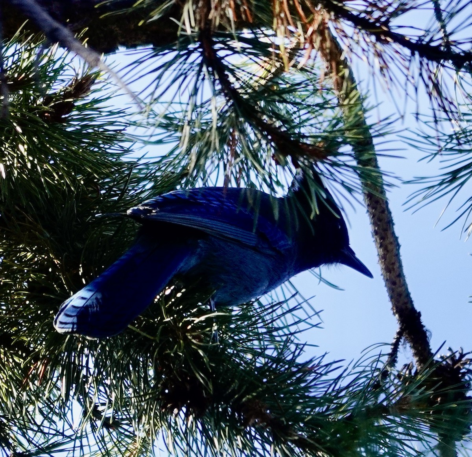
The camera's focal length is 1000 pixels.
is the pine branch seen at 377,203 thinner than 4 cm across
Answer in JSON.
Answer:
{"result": true}
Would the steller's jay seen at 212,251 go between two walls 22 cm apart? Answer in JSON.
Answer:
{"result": true}
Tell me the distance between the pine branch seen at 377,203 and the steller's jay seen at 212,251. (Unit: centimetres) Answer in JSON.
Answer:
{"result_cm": 16.4}
